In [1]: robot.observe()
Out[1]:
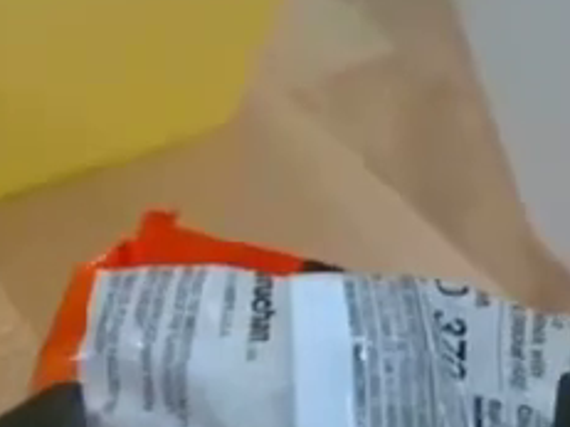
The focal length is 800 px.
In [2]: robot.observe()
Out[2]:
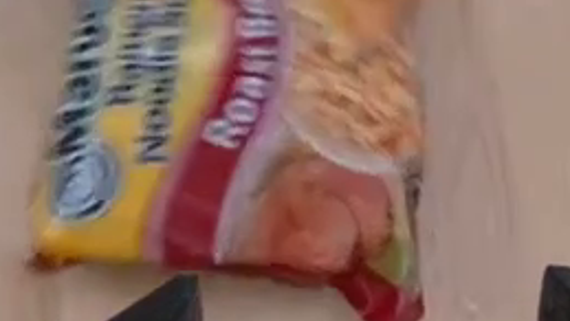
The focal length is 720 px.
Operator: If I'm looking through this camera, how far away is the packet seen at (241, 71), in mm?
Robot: 193 millimeters
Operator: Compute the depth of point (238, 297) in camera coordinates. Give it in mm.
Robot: 207 millimeters
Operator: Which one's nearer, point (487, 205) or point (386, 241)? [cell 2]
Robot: Point (386, 241)
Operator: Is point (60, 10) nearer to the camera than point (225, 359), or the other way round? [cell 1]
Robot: Point (225, 359)
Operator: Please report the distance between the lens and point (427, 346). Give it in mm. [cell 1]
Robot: 107 millimeters
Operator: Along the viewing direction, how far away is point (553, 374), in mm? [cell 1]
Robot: 109 millimeters
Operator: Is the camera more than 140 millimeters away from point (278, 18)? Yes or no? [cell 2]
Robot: Yes
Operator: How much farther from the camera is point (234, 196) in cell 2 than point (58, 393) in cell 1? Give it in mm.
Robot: 85 millimeters
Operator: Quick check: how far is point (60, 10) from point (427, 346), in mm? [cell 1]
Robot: 94 millimeters
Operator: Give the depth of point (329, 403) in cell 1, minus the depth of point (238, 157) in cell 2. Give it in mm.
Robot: -86 millimeters
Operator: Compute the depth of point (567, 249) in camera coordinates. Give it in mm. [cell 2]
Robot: 206 millimeters
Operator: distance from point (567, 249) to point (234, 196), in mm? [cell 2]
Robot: 99 millimeters
